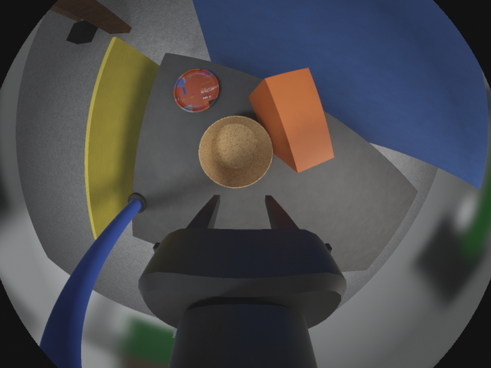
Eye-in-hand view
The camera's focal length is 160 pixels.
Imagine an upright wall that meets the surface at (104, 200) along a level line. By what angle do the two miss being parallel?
approx. 0 degrees
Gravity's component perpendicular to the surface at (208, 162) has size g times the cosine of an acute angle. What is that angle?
approx. 80 degrees
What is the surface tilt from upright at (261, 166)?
approx. 10 degrees
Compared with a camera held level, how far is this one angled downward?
approx. 67 degrees
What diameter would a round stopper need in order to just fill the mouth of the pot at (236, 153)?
approx. 0.200 m
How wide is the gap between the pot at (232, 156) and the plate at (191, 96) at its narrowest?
approx. 0.073 m
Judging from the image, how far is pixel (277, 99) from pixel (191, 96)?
approx. 0.331 m
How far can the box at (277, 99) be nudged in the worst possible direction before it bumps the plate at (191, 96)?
approx. 0.097 m
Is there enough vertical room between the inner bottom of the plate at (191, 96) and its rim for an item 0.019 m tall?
no
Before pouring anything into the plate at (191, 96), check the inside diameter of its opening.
approx. 0.142 m
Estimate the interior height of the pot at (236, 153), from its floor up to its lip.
approx. 0.118 m
